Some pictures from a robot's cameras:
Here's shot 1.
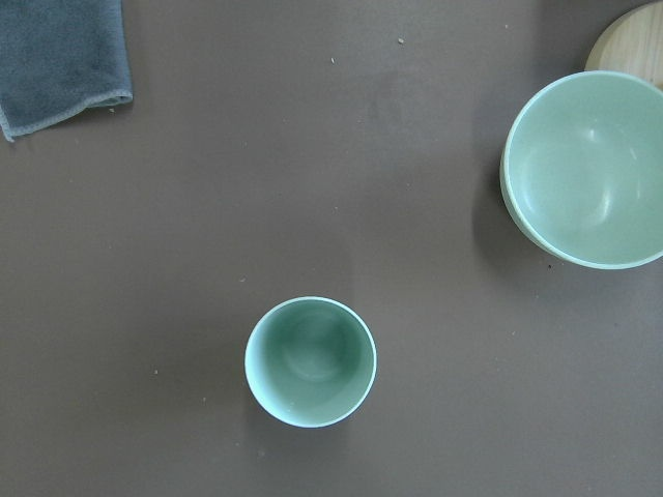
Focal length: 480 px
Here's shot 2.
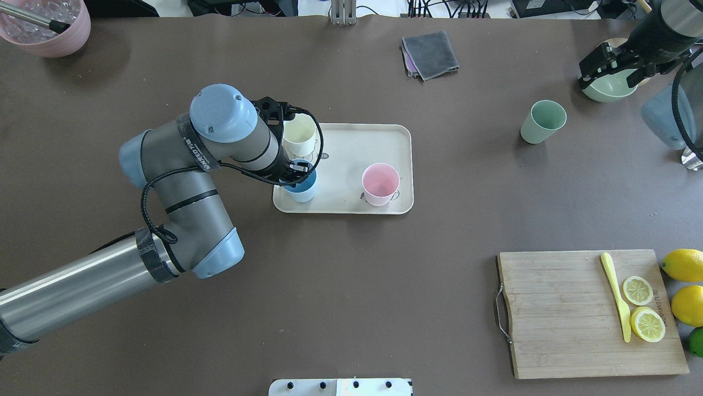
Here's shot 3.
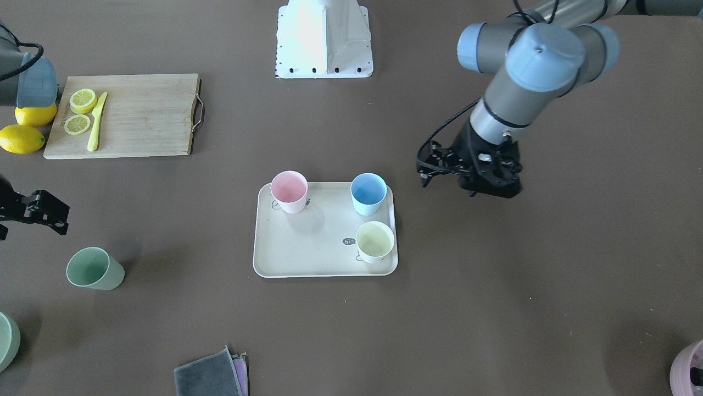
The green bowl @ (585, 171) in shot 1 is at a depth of 0.363 m.
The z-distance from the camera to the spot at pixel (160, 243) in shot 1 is 0.373 m.
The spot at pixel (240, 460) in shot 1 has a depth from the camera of 0.358 m.
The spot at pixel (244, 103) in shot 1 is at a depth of 0.383 m.
